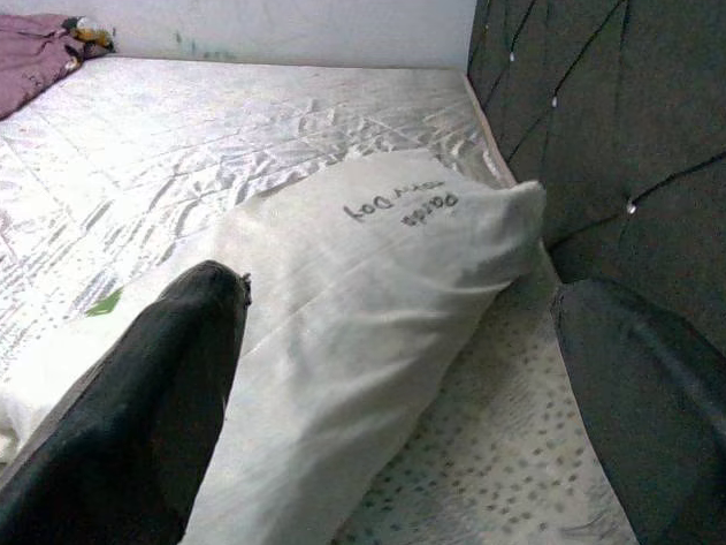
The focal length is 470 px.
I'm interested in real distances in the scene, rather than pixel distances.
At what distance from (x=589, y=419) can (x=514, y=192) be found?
0.546m

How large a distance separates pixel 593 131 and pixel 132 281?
1.879 ft

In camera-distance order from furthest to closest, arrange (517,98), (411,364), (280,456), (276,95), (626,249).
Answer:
(276,95) → (517,98) → (626,249) → (411,364) → (280,456)

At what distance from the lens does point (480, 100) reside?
117.1 cm

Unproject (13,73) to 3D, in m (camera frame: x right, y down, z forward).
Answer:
(-0.884, -0.504, 1.200)

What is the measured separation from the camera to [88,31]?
134.0cm

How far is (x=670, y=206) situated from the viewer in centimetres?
44.8

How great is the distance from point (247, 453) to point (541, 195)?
0.485 m

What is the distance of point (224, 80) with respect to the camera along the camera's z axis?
1280mm

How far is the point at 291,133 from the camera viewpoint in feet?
3.447

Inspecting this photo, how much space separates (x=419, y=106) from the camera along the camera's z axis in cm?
117.7

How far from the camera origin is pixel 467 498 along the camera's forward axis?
1.489 feet

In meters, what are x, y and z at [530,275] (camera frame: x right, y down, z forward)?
(0.247, 0.005, 0.691)

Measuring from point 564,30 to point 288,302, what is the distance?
602mm

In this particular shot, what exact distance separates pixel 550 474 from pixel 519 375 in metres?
0.119

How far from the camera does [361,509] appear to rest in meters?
0.444

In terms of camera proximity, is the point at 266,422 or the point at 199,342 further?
the point at 266,422

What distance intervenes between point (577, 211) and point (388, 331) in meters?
0.373

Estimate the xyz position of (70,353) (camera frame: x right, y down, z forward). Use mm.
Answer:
(-255, 70, 413)

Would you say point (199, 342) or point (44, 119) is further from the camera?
point (44, 119)

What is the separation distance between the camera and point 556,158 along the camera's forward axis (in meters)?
0.712

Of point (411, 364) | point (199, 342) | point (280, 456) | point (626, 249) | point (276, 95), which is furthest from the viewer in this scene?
point (276, 95)

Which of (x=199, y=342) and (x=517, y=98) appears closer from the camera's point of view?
(x=199, y=342)
